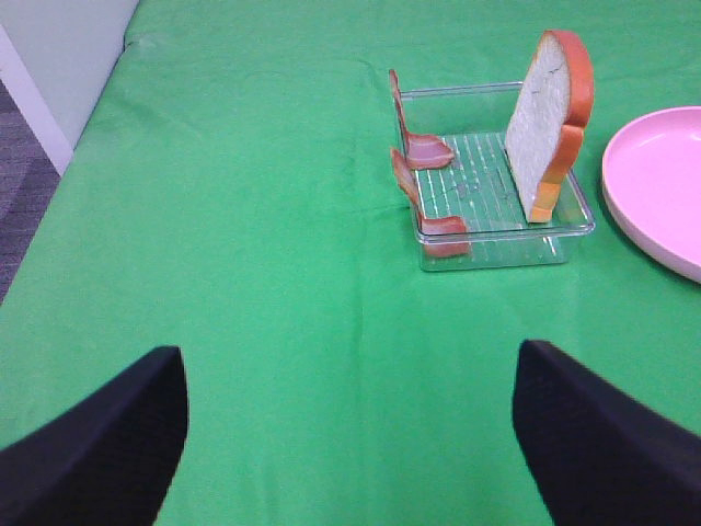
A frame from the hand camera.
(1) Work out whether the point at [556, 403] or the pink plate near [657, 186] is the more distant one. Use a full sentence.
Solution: For the point at [556, 403] versus the pink plate near [657, 186], the deeper object is the pink plate near [657, 186].
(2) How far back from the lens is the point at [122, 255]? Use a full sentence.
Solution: Looking through the camera, the point at [122, 255] is about 46.9 centimetres away.
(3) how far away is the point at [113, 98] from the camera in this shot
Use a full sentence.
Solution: The photo places the point at [113, 98] at a depth of 62.3 centimetres.
